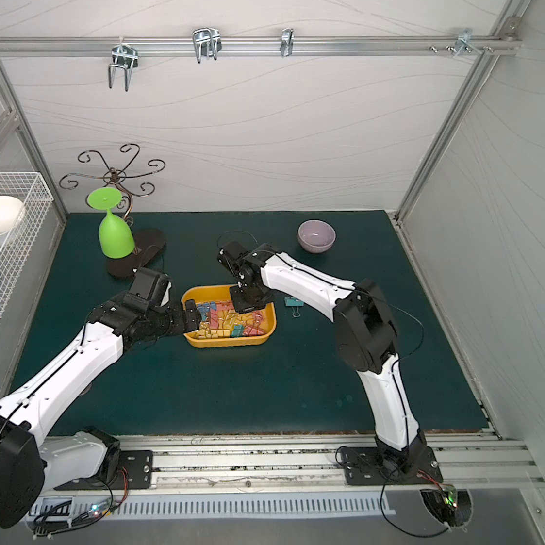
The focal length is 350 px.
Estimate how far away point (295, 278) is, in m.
0.645
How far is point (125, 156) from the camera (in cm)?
92.9
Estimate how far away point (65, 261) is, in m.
1.119
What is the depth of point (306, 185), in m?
1.208
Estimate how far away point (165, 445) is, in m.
0.804
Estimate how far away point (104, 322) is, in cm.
56.3
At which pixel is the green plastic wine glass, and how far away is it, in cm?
(117, 240), 87.0 cm
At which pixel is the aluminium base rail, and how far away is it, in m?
(251, 467), 0.764 m
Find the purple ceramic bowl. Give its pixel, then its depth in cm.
(316, 236), 114.7 cm
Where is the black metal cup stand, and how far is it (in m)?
(148, 243), 1.139 m
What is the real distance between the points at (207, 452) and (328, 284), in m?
0.474
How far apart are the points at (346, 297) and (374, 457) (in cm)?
43.4
